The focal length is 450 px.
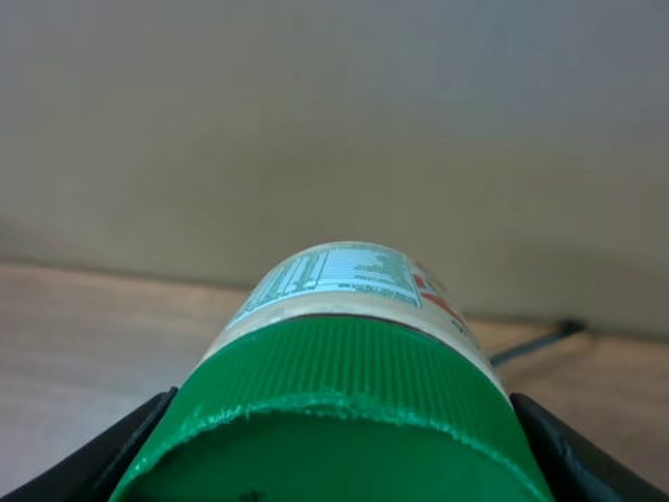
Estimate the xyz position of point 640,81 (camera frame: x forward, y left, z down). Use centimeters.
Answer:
(15.4, -10.7, -5.9)

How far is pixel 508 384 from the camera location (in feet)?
0.86

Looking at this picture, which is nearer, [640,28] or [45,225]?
[640,28]

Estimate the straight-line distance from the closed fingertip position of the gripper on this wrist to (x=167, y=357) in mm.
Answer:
274

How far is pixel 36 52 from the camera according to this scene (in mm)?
238

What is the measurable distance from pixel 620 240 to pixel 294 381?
8.10 inches

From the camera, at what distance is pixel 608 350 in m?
0.26

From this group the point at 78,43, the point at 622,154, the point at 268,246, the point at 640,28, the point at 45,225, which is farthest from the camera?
the point at 45,225

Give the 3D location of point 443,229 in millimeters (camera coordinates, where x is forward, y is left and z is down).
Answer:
(243, -59, -12)

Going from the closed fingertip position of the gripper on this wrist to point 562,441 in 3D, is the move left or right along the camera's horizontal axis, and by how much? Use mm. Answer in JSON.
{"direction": "right", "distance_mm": 34}

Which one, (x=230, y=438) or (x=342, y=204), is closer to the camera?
(x=230, y=438)

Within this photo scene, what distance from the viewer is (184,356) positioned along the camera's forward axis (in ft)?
1.09

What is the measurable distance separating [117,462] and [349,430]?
0.116ft

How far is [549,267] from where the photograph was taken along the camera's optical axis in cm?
24.0

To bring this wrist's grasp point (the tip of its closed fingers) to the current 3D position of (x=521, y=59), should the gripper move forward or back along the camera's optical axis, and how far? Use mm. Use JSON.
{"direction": "forward", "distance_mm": 67}

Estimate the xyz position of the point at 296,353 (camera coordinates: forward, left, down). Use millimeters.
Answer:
(70, 6, 16)

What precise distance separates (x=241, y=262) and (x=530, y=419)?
27.7cm

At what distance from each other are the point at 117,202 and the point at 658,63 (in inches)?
12.57

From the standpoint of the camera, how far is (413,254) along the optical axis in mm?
268

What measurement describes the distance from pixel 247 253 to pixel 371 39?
0.18 meters

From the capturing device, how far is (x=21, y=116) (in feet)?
0.94

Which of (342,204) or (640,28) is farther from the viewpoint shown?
(342,204)

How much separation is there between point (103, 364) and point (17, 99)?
0.19 m

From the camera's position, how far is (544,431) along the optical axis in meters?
0.07

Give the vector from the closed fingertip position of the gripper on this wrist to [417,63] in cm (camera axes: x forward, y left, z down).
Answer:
(8.2, -3.1, -10.8)

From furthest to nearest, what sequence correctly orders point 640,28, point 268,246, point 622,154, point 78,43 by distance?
1. point 268,246
2. point 78,43
3. point 622,154
4. point 640,28

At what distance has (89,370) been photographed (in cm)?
34.4
